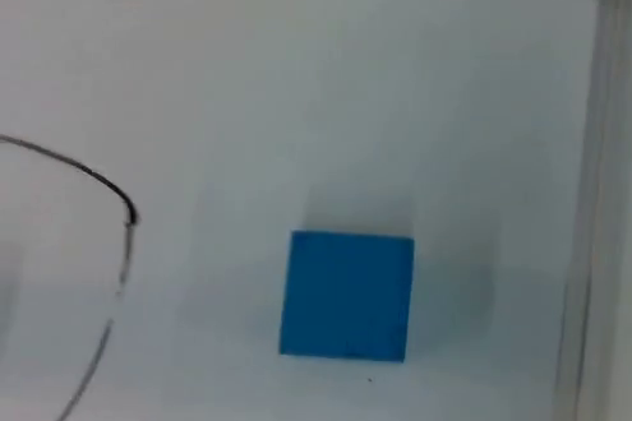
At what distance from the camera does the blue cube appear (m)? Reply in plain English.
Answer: About 0.299 m from the camera.
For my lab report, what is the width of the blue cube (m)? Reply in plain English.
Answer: Maybe 0.047 m.
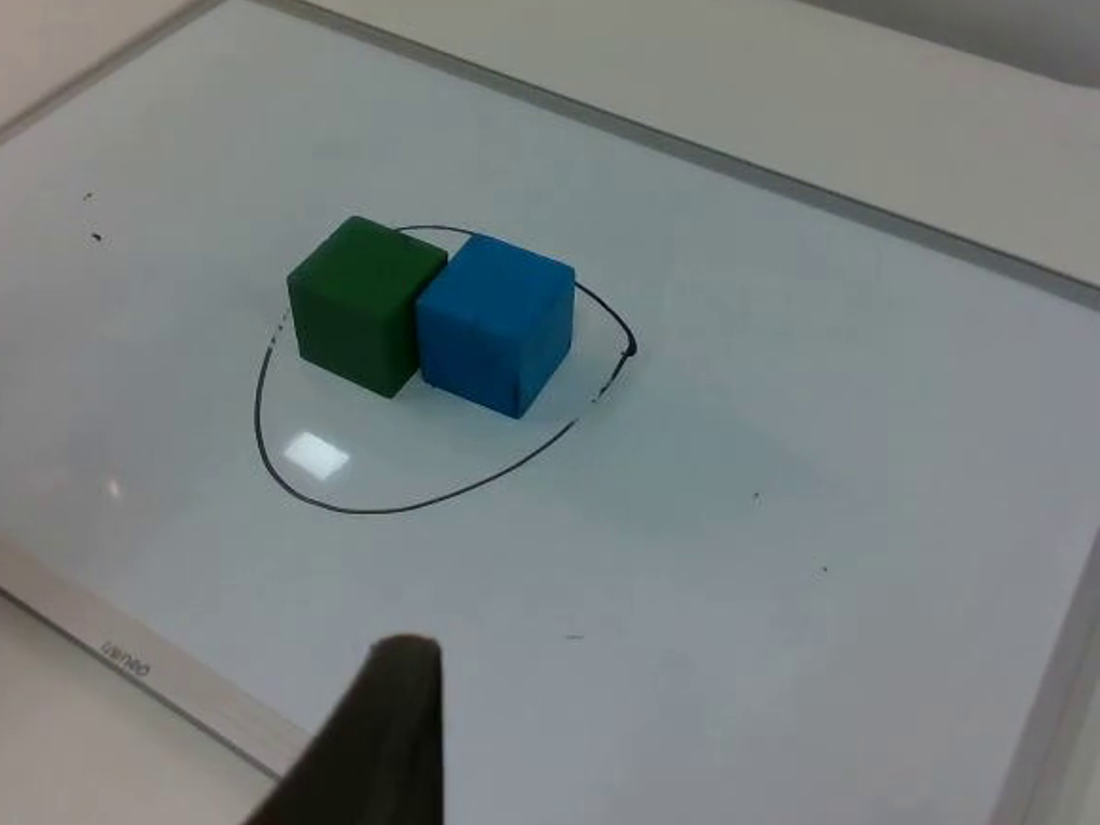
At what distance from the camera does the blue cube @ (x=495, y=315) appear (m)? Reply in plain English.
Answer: About 0.461 m from the camera.
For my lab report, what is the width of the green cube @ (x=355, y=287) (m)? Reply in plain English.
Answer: Maybe 0.056 m.
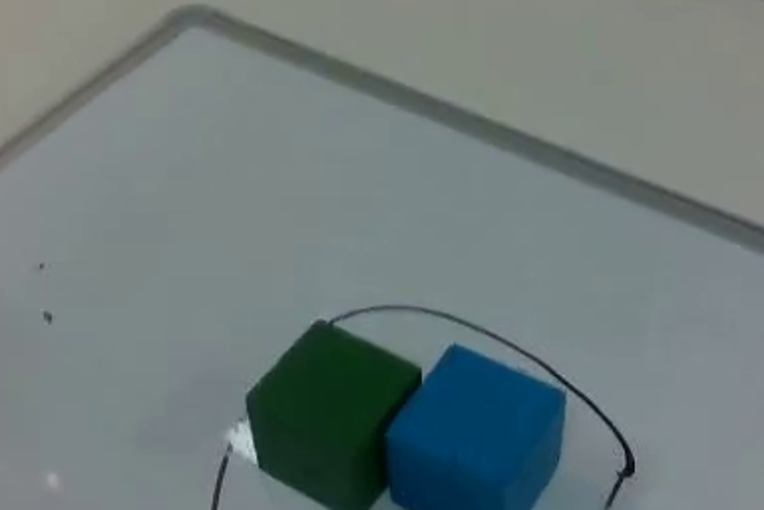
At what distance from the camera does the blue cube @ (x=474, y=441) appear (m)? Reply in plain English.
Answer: About 0.436 m from the camera.
